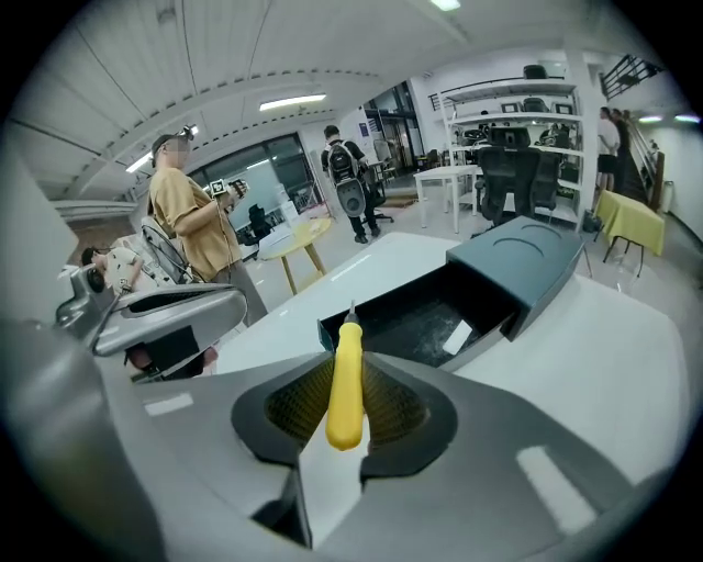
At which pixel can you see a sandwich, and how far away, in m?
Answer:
can't see any sandwich
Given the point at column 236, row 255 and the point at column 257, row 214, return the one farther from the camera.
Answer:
point at column 257, row 214
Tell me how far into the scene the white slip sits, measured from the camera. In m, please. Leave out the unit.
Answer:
0.19
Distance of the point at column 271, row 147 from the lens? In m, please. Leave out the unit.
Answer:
3.43
